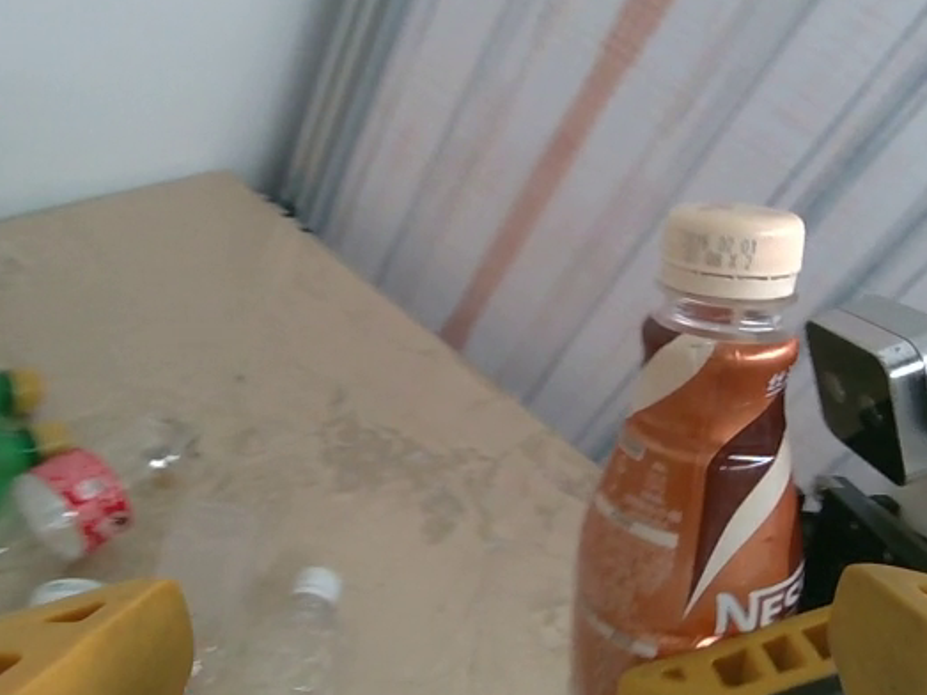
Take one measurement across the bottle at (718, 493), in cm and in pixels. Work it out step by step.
Real size ≈ 5.1 cm
Endpoints: (597, 486), (797, 499)
Apparent size = sqrt((797 - 597)^2 + (499 - 486)^2) = 200 px
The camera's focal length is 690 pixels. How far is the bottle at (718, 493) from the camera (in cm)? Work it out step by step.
Depth = focal length * real size / apparent size = 690 * 5.1 / 200 = 17.6 cm
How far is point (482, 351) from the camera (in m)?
0.83
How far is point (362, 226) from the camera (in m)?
0.84
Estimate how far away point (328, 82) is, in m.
0.77
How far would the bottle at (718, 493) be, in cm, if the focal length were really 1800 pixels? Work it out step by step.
Depth = focal length * real size / apparent size = 1800 * 5.1 / 200 = 45.9 cm
